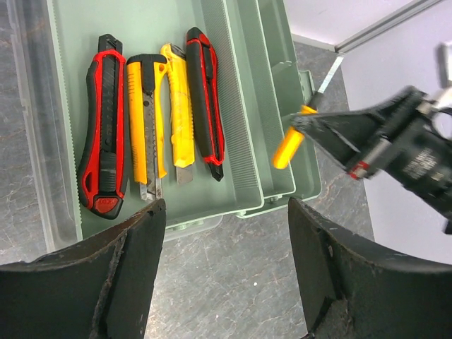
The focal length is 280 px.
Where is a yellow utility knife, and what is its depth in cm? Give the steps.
Pixel: (146, 68)
Opposite edges: (147, 54), (147, 200)
Span in the image = 200 - 54 = 146 px
Actual span ≈ 13.6 cm
Distance from the camera = focal length * actual span / span in the image = 280 * 13.6 / 146 = 26.1 cm
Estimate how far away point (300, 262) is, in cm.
12.3
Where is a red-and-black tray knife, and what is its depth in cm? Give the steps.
Pixel: (201, 56)
Opposite edges: (198, 28), (211, 172)
Span in the image = sqrt((211 - 198)^2 + (172 - 28)^2) = 145 px
Actual span ≈ 15.1 cm
Distance from the camera = focal length * actual span / span in the image = 280 * 15.1 / 145 = 29.2 cm
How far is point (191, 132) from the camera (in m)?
0.277
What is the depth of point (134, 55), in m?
0.267
